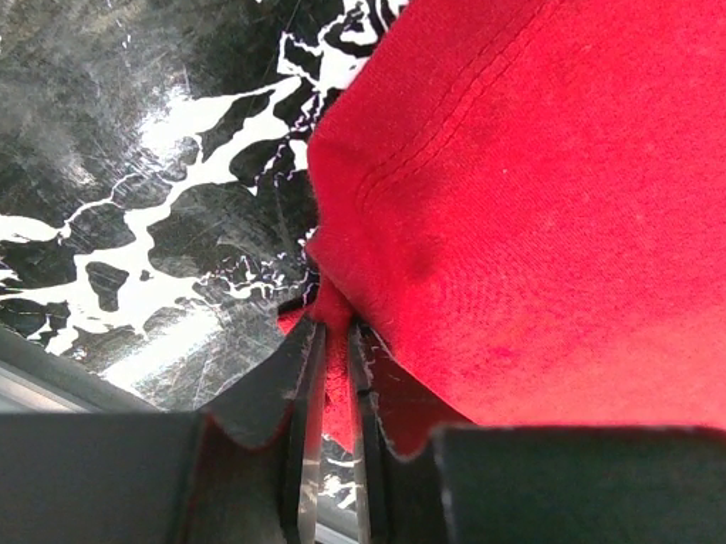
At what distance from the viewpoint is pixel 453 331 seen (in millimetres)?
175

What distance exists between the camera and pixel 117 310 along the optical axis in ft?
0.476

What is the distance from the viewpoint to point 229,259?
138mm

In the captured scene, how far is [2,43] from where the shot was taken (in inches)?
3.85

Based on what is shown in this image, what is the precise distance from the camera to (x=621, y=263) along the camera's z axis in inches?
6.57

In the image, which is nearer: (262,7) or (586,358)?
(262,7)

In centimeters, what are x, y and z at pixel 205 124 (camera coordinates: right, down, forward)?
(-3.3, -3.1, 11.4)

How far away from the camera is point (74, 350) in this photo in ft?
0.501

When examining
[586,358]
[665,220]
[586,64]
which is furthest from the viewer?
[586,358]

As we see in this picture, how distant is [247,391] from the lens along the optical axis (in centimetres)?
9.2

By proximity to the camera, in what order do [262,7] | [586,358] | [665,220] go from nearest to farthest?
[262,7], [665,220], [586,358]

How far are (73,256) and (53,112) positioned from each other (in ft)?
0.124

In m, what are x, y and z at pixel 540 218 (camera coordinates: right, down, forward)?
(0.048, -0.015, 0.150)

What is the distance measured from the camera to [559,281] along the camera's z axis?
0.550 ft

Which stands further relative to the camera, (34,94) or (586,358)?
(586,358)

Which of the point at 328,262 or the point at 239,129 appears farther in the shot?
the point at 328,262

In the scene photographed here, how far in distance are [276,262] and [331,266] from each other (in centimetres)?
1.5

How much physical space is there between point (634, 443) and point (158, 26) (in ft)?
0.335

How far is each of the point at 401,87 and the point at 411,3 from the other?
0.056ft

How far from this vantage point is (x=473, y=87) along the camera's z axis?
0.120 metres

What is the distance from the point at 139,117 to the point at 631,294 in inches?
5.96

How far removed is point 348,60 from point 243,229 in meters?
0.048

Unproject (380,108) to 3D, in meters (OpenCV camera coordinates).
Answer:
(0.004, -0.035, 0.118)
